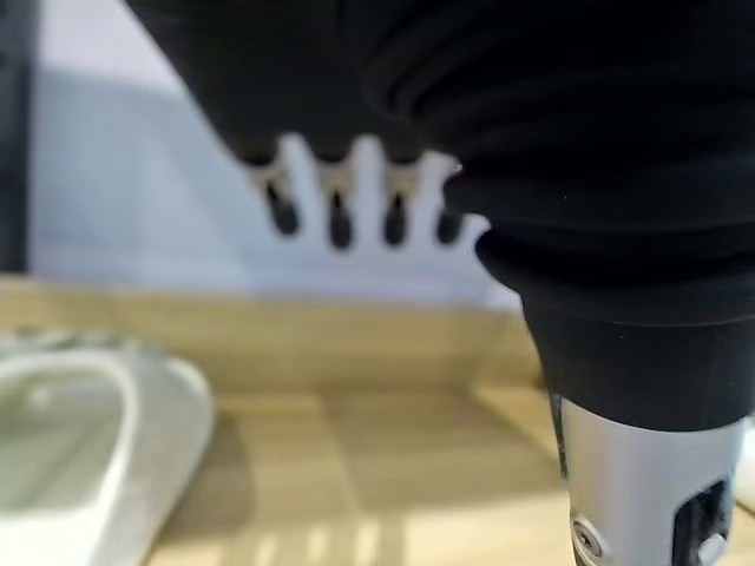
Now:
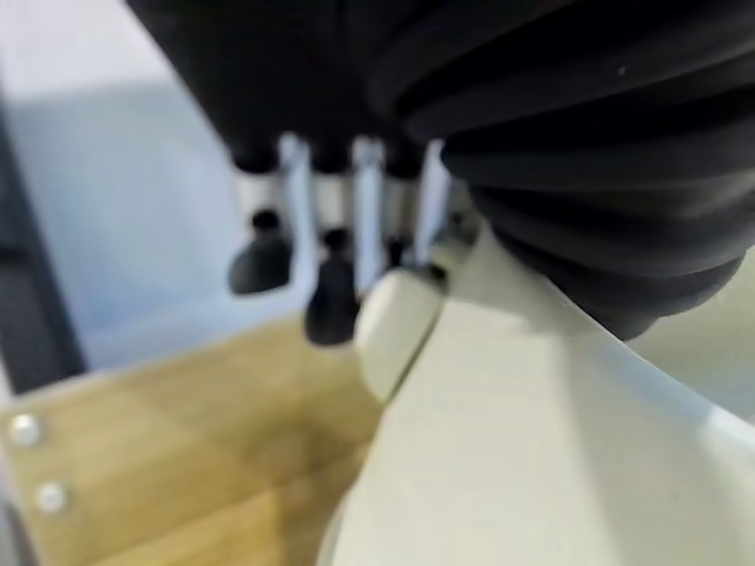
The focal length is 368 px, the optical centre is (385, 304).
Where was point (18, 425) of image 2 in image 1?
out of view
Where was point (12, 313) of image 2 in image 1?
out of view
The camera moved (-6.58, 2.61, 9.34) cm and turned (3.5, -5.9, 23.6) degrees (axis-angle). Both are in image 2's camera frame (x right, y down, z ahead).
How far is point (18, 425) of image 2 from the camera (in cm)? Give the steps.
Match in image 1: out of view, so can't triangulate
Depth ≈ 21.0 cm
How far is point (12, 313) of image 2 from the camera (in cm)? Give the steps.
Match in image 1: out of view, so can't triangulate
Depth ≈ 24.4 cm
